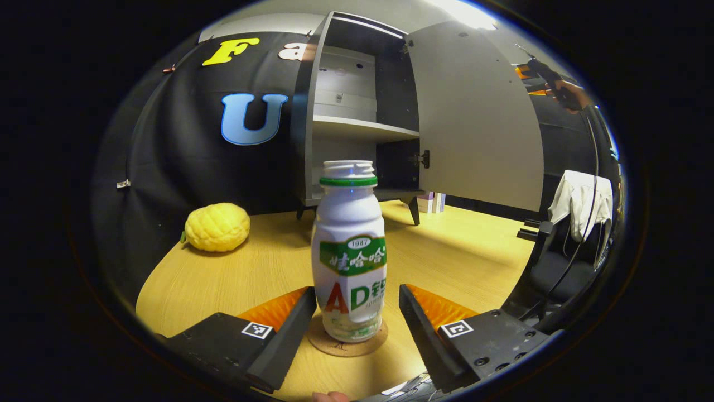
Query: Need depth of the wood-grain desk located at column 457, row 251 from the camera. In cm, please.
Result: 37.8 cm
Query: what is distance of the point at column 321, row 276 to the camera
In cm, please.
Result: 11.4 cm
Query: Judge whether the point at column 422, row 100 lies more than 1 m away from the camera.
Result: No
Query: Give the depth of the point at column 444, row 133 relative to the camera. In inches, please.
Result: 16.6 in
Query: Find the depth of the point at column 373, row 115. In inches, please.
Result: 28.8 in
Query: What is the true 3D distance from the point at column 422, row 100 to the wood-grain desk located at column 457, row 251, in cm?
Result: 52.4 cm
